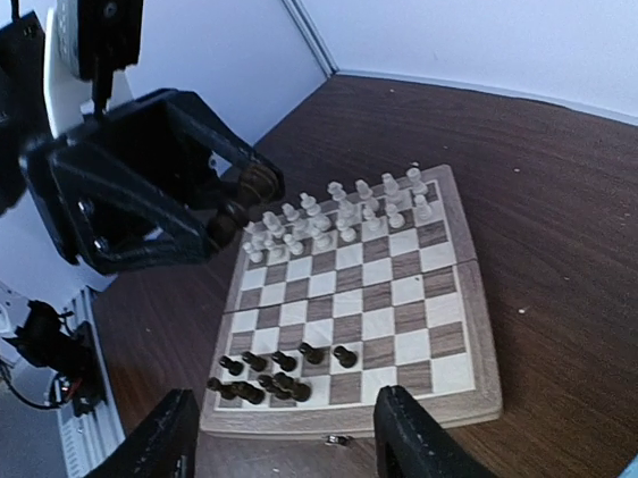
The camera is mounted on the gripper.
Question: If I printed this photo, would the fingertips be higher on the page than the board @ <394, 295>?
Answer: no

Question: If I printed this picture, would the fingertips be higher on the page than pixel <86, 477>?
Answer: yes

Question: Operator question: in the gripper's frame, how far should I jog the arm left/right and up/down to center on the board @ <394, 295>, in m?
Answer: 0.105 m right, 0.132 m down

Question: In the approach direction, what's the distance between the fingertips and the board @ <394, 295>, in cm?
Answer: 21.8 cm

